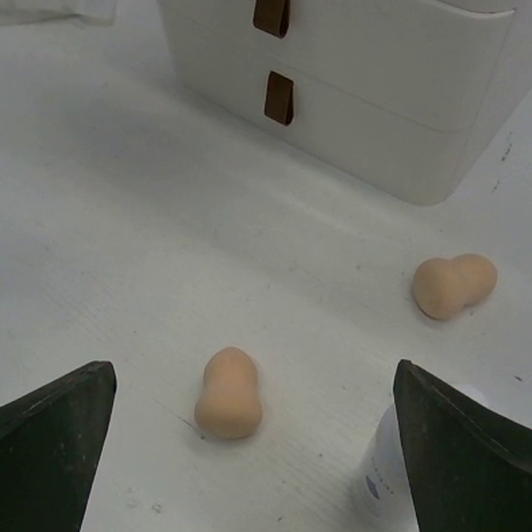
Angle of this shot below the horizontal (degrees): 58
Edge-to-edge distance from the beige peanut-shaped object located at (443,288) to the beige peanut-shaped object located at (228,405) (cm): 11.3
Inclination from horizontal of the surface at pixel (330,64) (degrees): 87
